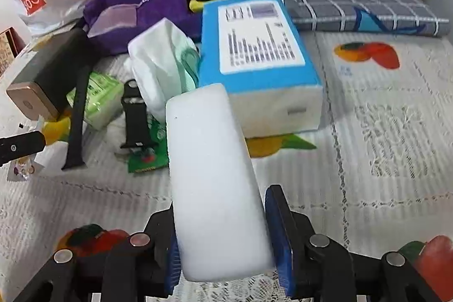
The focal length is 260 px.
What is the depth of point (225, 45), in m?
0.208
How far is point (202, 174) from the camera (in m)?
0.098
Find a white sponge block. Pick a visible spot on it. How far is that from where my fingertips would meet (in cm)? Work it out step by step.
Where the fingertips would meet: at (232, 196), depth ~ 12.9 cm
White sponge block: at (218, 208), depth ~ 9.0 cm
Forward = object depth - fingertip depth = 9.0 - 12.9 = -3.9 cm
Right of the fingertips ~ -0.5 cm
Down from the fingertips ~ -0.7 cm
Distance = sqrt(forward**2 + right**2 + down**2) = sqrt((-3.9)**2 + (-0.5)**2 + (-0.7)**2) = 4.0 cm
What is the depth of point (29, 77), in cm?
24.1
